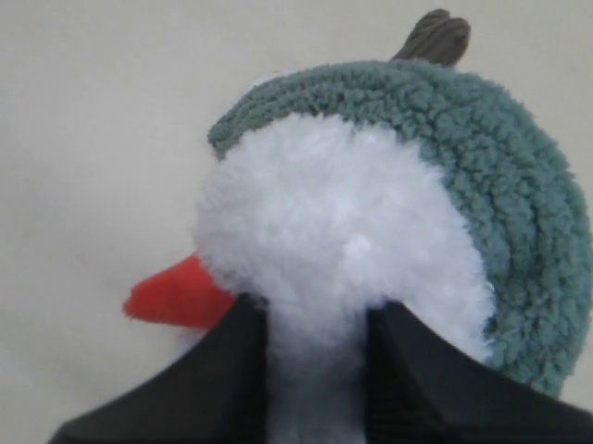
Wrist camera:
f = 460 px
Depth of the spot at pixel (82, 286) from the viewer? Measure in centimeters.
26.7 cm

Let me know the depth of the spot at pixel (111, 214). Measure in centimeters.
27.6 cm

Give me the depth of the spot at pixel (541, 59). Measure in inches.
12.6 in

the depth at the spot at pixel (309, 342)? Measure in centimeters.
10.9 cm

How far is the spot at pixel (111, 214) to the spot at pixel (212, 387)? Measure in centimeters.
23.1 cm

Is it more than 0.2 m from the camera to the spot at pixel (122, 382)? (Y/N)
Y

